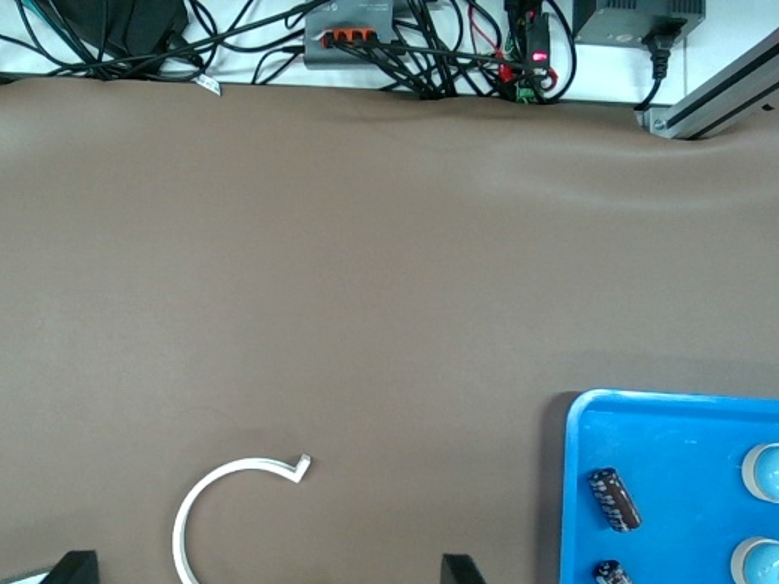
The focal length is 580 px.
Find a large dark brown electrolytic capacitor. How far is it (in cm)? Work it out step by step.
Pixel: (605, 482)
Edges: (599, 471), (630, 529)
Span in pixels = sqrt((630 - 599)^2 + (529 - 471)^2) = 66 px
True span: about 6.5 cm
Depth = focal length * true span / span in pixels = 580 * 6.5 / 66 = 57.1 cm
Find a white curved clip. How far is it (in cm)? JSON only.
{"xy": [265, 464], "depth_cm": 58.5}
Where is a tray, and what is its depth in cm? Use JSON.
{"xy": [676, 448], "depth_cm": 62.7}
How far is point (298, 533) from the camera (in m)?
0.605
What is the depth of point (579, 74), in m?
0.659
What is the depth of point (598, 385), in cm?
63.0
